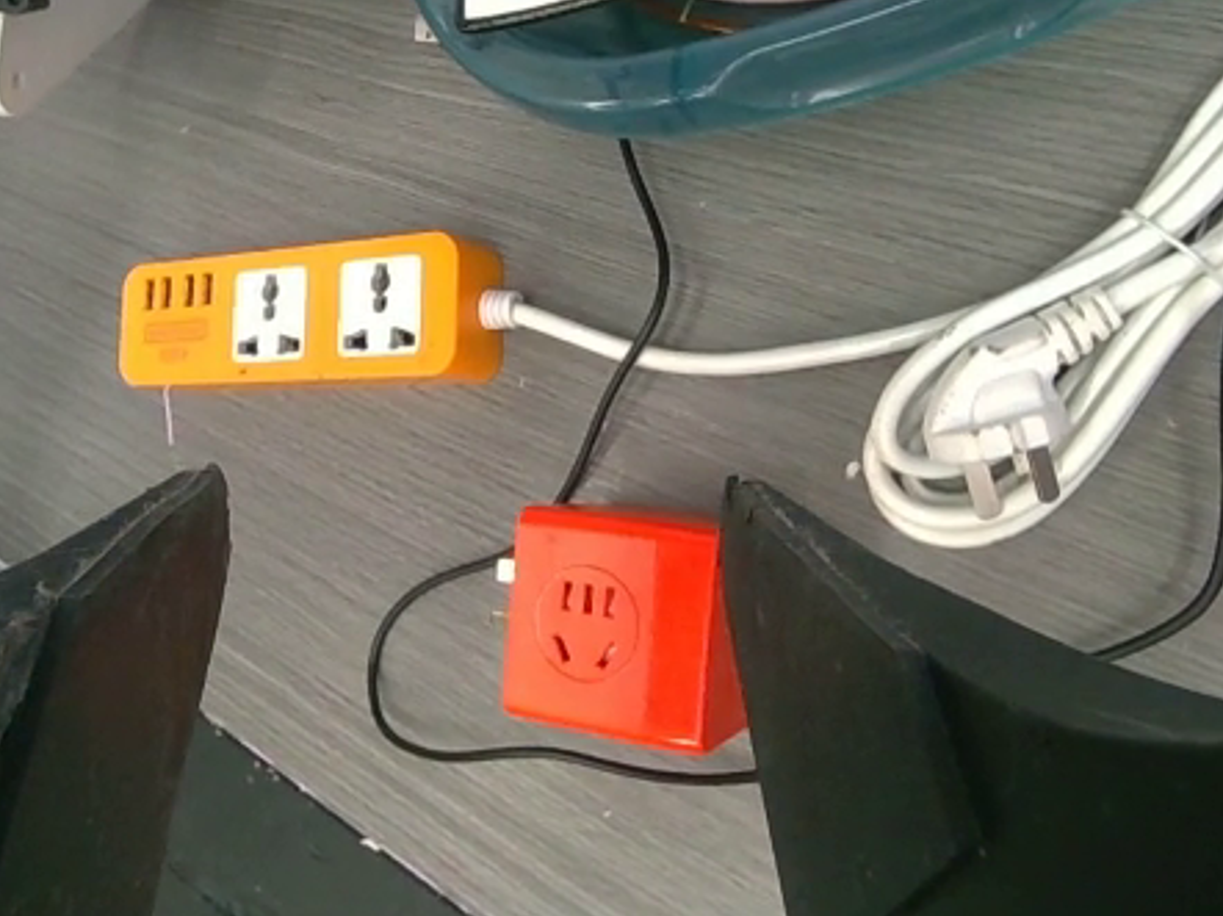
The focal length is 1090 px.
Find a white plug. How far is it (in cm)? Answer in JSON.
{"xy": [994, 413], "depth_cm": 26.9}
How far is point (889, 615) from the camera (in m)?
0.093
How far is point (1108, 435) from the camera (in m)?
0.272
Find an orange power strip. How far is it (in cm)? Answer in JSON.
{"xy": [355, 311], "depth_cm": 37.8}
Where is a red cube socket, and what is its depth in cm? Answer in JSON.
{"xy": [621, 651], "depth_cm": 28.7}
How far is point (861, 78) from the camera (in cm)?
25.7
